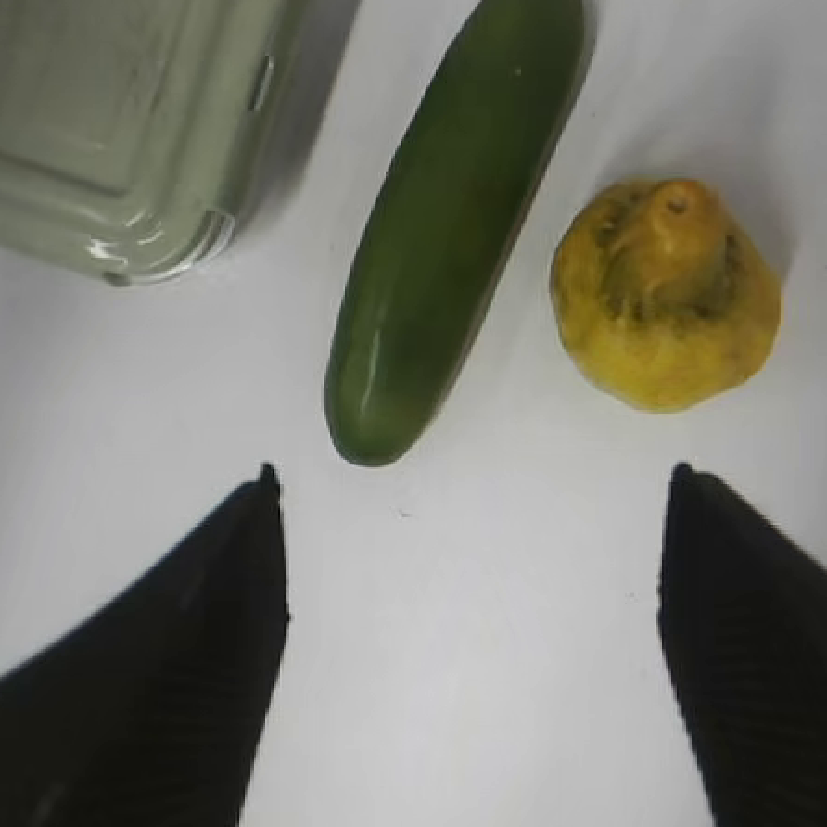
gripper opening for the yellow pear = 6.2 cm.
closer: the yellow pear or the cucumber = The yellow pear.
